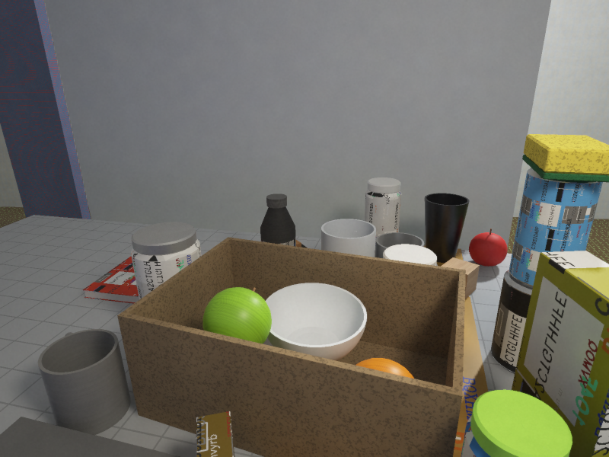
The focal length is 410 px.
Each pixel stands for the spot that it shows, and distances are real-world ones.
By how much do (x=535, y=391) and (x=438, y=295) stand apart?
0.153 m

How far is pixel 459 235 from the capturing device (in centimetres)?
72.9

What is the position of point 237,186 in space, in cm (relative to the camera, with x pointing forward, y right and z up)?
(108.3, -17.4, 10.9)

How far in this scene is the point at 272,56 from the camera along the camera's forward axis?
3.099ft

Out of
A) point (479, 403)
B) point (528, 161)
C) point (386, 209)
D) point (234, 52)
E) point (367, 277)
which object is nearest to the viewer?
point (479, 403)

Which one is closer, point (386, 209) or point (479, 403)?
point (479, 403)

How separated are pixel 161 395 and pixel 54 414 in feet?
0.344

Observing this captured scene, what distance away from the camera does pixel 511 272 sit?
459 millimetres

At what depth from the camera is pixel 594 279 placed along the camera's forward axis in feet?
0.918

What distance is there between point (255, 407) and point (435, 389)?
0.518ft

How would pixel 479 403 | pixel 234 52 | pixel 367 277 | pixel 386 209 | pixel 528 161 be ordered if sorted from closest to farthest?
pixel 479 403
pixel 528 161
pixel 367 277
pixel 386 209
pixel 234 52

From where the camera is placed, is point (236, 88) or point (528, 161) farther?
point (236, 88)

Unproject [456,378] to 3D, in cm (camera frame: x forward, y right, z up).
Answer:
(29.9, 11.0, -10.8)

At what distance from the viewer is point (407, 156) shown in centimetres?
95.0

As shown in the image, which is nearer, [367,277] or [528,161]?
[528,161]

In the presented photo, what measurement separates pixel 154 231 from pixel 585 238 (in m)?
0.470

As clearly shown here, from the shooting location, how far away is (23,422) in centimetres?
39.3

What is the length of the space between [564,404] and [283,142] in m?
0.822

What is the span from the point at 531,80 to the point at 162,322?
33.18 inches

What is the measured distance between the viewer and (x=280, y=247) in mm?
525

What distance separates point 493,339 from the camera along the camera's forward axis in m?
0.497

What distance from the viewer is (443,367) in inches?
18.98

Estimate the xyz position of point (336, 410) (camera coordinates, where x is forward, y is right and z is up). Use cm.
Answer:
(32.8, 2.5, -14.4)
